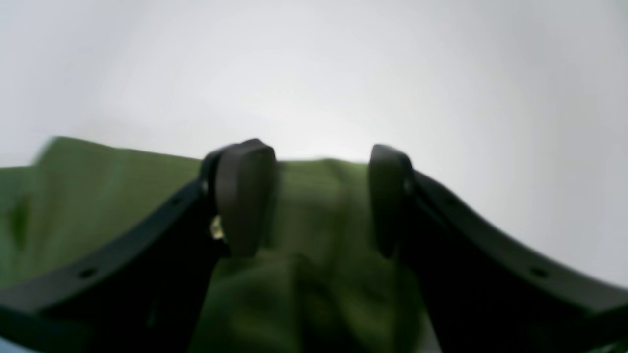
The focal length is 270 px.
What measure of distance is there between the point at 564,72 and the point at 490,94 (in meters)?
0.05

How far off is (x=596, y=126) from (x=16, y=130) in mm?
358

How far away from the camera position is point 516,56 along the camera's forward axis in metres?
0.16

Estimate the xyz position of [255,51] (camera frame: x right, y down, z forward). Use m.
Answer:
(-0.037, -0.079, 0.168)

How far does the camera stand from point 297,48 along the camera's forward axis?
0.17m

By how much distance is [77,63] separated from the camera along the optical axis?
0.18 meters

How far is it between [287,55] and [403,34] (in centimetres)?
7.2

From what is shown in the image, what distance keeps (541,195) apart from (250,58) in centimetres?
18.6

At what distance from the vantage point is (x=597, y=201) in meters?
0.14

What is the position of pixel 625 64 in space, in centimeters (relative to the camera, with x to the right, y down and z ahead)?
(18.3, -6.6, 15.4)

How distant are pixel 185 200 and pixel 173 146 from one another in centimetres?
10.4

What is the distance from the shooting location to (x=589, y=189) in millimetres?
145

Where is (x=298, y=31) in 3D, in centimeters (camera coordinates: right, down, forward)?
(-1.0, -9.1, 16.7)

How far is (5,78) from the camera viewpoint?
0.18 meters

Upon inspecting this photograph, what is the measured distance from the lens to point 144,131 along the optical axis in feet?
0.55

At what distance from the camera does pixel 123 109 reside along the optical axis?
170 millimetres

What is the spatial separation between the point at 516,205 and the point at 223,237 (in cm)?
15.2

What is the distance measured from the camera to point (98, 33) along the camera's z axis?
6.98 inches
